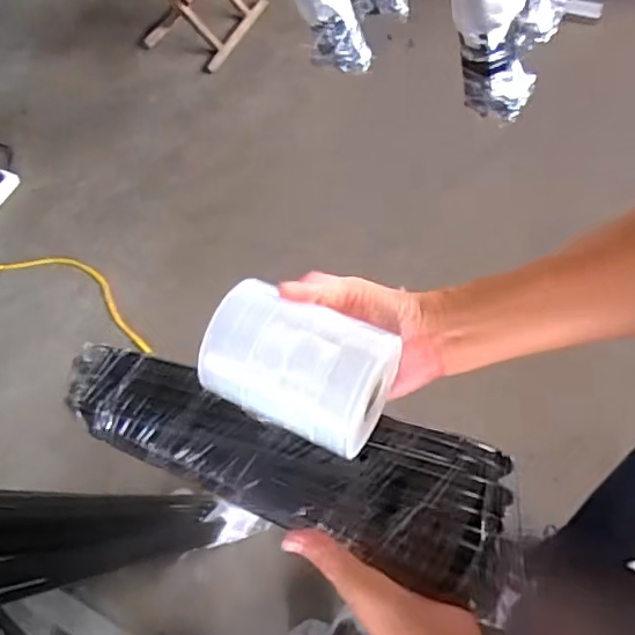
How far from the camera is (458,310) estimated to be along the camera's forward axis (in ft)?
1.31

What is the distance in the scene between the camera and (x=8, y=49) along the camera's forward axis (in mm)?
1695

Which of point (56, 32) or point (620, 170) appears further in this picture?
point (620, 170)

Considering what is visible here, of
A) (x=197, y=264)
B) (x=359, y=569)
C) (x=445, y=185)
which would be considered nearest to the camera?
(x=359, y=569)

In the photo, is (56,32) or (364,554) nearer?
(364,554)

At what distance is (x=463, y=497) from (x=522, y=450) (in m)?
0.88

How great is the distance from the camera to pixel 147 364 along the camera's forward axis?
0.47 meters

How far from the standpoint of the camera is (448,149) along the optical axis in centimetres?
189.9

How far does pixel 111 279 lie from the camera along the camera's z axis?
4.855 ft

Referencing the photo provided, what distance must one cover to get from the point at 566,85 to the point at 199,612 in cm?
165.2

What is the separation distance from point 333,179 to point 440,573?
1487 mm

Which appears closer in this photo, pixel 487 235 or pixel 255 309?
pixel 255 309

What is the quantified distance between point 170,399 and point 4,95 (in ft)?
5.46

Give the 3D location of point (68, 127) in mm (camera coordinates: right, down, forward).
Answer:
(-719, -551, 1835)

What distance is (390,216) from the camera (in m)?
1.85

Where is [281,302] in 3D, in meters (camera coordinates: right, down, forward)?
(-0.021, -0.010, 0.389)

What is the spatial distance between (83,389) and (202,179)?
1223mm

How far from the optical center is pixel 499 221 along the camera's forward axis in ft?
6.35

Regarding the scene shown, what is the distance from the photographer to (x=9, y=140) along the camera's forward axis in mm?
1812

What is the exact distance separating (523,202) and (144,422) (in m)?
1.71

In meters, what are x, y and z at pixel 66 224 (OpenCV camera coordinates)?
(-0.600, -0.224, 1.538)

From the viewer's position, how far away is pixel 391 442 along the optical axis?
0.43m

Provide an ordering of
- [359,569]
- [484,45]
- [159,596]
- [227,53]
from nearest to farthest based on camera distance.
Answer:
[359,569] < [484,45] < [159,596] < [227,53]
